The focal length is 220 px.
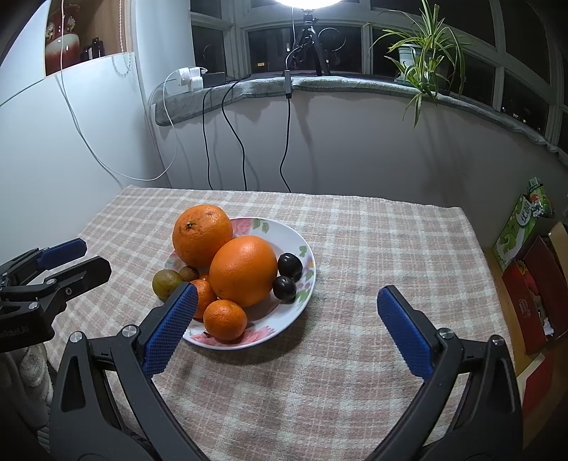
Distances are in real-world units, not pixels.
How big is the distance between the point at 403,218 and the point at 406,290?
5.45 inches

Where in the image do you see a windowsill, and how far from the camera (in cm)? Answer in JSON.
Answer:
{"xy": [355, 88], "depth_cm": 38.9}

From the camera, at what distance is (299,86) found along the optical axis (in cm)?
40.4

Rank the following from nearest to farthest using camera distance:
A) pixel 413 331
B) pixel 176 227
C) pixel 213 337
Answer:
pixel 413 331
pixel 213 337
pixel 176 227

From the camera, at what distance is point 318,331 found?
19.8cm

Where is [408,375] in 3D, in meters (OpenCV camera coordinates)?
(0.115, 0.143, 0.146)

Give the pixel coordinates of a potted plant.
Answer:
(422, 53)

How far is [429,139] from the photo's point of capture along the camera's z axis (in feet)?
1.354

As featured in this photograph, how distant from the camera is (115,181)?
0.467 m

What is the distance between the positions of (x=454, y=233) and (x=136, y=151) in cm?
80.4

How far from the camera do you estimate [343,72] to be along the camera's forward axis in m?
0.962

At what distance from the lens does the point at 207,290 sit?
196 millimetres

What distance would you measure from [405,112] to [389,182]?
0.625ft

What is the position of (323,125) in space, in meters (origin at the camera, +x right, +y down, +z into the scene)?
(0.087, -0.231, 0.466)

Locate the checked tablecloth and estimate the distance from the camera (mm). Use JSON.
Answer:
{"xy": [373, 248], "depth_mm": 280}

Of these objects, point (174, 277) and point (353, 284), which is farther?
point (353, 284)

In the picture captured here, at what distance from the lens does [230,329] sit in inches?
6.28

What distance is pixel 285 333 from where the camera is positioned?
199mm

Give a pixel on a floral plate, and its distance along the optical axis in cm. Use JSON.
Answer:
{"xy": [284, 231], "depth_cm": 27.4}

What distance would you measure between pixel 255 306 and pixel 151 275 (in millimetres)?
167

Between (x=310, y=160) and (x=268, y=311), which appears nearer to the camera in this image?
(x=268, y=311)
